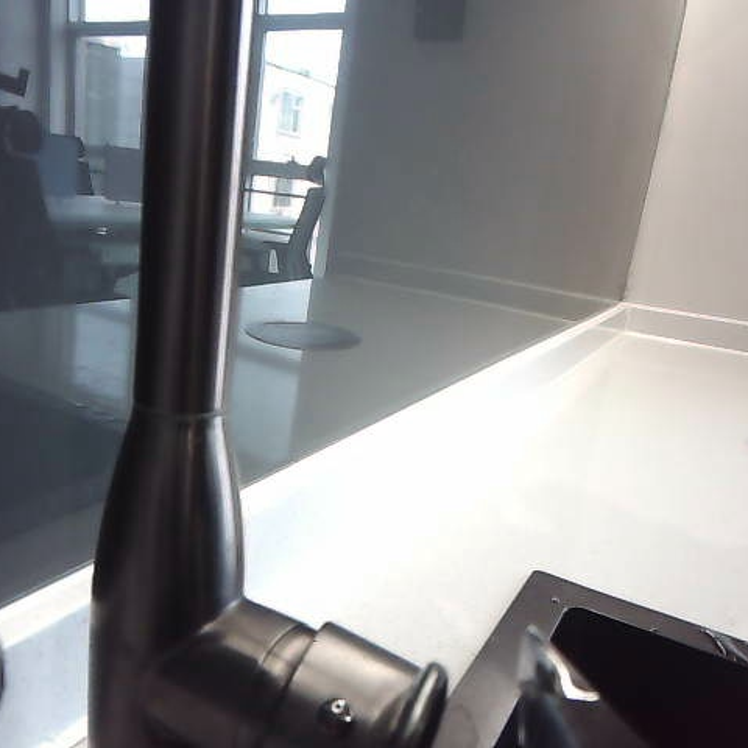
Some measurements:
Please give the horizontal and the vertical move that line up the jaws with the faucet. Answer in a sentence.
Adjust 0.9 inches left and 2.8 inches down.
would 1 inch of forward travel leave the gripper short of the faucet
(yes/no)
yes
